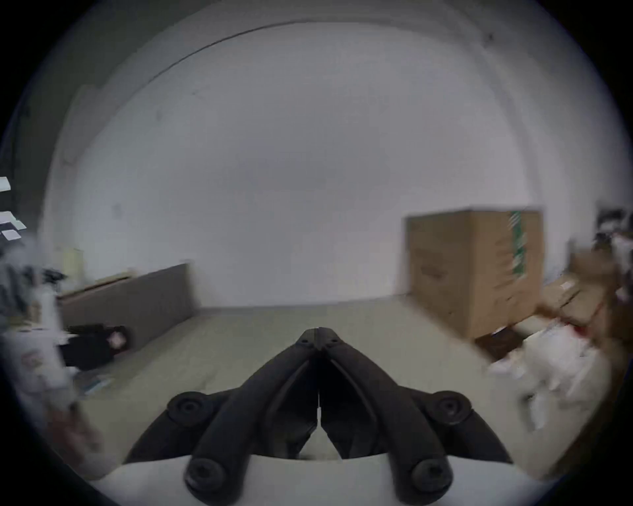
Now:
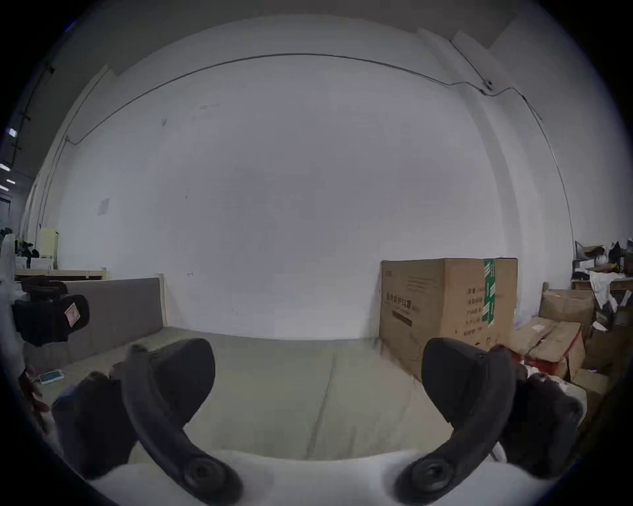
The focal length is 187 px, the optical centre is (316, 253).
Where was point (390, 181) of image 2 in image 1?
[405, 132]
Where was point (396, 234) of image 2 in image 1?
[418, 186]
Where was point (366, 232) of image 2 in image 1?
[386, 187]
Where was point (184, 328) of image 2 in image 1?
[218, 307]
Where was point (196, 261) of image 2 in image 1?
[220, 240]
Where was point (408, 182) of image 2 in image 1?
[424, 132]
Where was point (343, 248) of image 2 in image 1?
[365, 206]
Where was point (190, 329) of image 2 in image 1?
[225, 306]
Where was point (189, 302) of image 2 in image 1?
[219, 281]
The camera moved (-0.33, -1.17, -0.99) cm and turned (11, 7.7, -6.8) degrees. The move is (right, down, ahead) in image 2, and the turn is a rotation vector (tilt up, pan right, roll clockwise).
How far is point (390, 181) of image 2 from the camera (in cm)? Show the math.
Match in image 1: (405, 132)
Lens distortion: too large to triangulate
Depth by eye ≈ 115.6 cm
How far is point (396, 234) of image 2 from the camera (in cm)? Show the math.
Match in image 1: (418, 186)
Lens distortion: too large to triangulate
Depth by eye ≈ 114.5 cm
